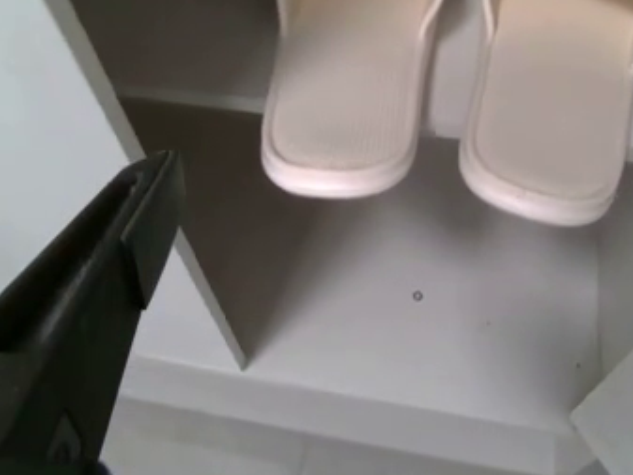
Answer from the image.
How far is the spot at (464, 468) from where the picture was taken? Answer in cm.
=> 61 centimeters
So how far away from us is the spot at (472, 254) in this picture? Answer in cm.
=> 54 centimeters
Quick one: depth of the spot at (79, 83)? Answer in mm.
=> 261 millimeters
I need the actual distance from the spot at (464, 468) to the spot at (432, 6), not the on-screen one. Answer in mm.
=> 457 millimeters
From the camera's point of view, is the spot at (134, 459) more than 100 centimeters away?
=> No
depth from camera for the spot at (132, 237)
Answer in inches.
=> 4 inches
